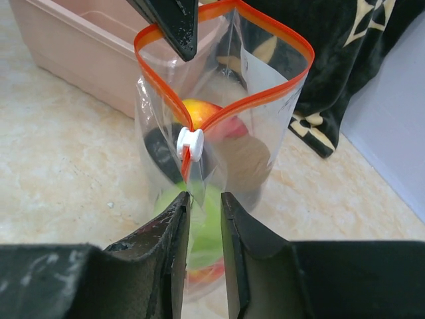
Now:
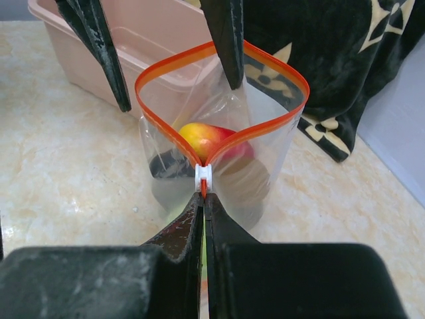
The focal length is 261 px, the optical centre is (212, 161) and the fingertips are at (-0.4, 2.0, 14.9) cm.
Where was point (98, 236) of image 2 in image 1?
[66, 234]
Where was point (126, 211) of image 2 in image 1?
[100, 206]
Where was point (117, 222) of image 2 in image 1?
[89, 218]
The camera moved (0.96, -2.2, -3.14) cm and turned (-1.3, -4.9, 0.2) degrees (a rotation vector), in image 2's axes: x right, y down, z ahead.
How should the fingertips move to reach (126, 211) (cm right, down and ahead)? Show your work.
In image 1: (100, 206)
Lens distortion: small
Corrected for the turn = (100, 206) rotated by (1.3, 4.9, -0.2) degrees = (126, 199)
Parallax in y = 199 − 211 = -12 px
Pixels from centre = 199 − 161 = 38 px
Depth = (focal length × move down − pixels from centre × move ahead) / parallax = (261 × (-2.2) − 38 × (-3.14)) / (-12) = (-574.2 − (-119.32)) / (-12) = -454.88 / (-12) = 37.9 cm
Right of the camera = (x − centre x) × depth / focal length = (126 − 212) × 37.9 / 261 = -12.5 cm
Down from the camera = (y − centre y) × depth / focal length = (211 − 161) × 37.9 / 261 = 7.3 cm
From the fingertips = (right, down, depth) − fingertips = (-12.5, 7.3, 37.9) − (-0.4, 2.0, 14.9) = (-12.1, 5.3, 23.0) cm
Between the fingers? no
